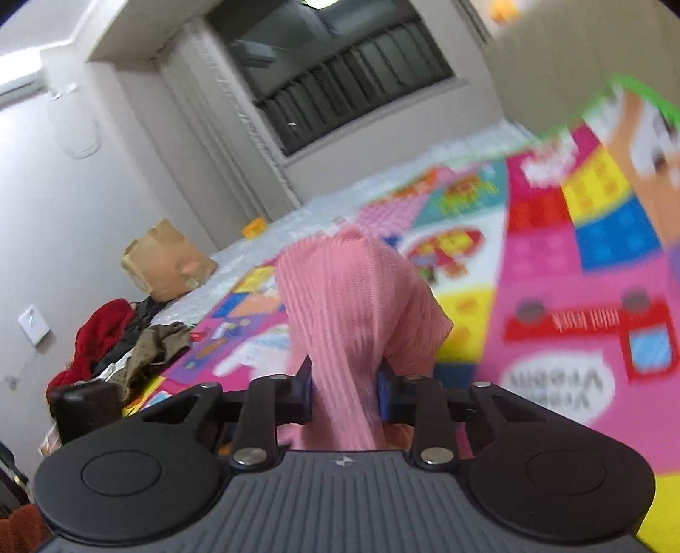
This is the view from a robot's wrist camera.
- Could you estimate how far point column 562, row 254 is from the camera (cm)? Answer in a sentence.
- The camera sees point column 562, row 254 at a depth of 28 cm.
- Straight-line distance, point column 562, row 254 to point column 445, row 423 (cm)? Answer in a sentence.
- The 3D distance between point column 562, row 254 and point column 445, row 423 comes to 30 cm.
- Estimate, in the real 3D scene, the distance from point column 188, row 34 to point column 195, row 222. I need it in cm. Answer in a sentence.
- The segment joining point column 188, row 34 and point column 195, row 222 has a length of 159 cm.
